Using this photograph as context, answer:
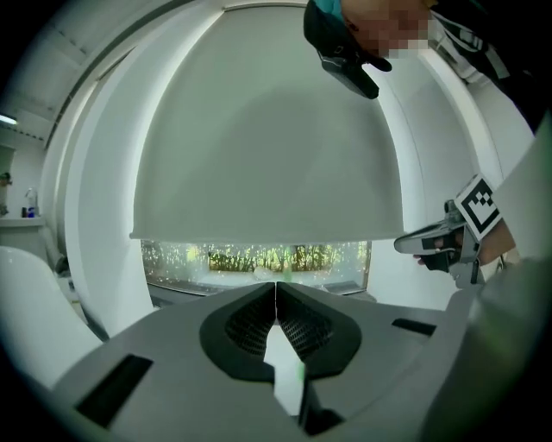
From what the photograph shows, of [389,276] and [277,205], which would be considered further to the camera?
[389,276]

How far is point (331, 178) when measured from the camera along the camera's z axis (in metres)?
0.270

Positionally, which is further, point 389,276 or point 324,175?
point 389,276

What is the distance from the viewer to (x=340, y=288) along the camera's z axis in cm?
47.1

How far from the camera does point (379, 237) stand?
0.886ft

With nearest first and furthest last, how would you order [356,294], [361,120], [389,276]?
[361,120]
[389,276]
[356,294]

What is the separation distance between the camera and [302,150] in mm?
270

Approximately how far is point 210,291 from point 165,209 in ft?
1.290

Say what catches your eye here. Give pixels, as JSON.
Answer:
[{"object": "grey window blind", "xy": [268, 148]}]

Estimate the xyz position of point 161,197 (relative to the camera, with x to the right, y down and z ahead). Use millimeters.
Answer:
(-305, -61, 279)

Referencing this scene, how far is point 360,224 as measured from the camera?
0.271 m

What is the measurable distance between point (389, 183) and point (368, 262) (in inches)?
13.37

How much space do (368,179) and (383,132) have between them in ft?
0.549

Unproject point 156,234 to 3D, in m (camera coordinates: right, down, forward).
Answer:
(-0.325, 0.039, 0.279)

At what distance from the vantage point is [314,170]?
27.1 centimetres

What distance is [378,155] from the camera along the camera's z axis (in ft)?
0.868

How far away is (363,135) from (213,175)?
387mm

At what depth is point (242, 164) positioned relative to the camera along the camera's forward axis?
0.897 ft
